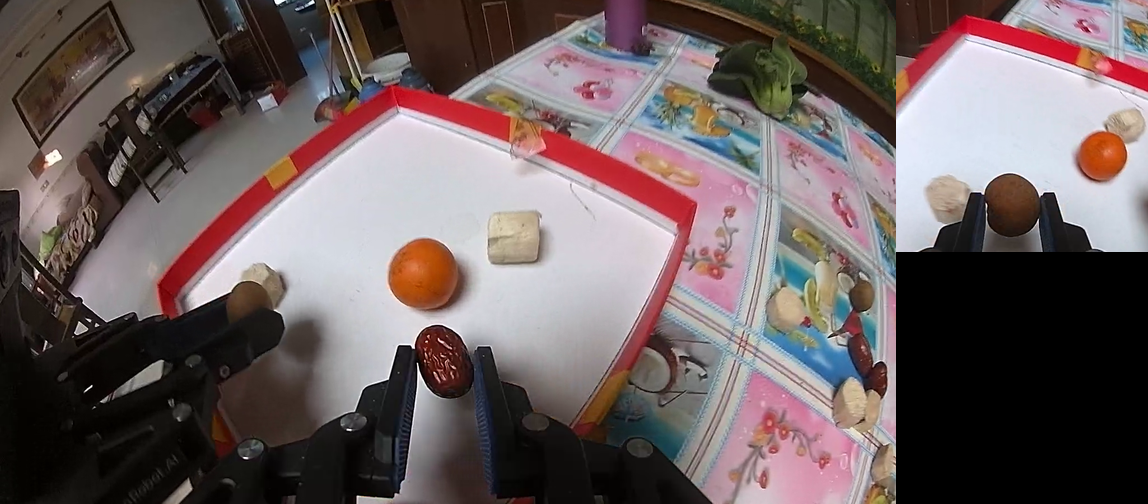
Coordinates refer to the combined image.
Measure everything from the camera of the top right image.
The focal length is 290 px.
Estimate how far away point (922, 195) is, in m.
0.168
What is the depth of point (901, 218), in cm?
15.6
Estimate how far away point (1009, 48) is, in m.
0.286
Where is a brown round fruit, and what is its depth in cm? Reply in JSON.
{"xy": [1012, 204], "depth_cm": 11.0}
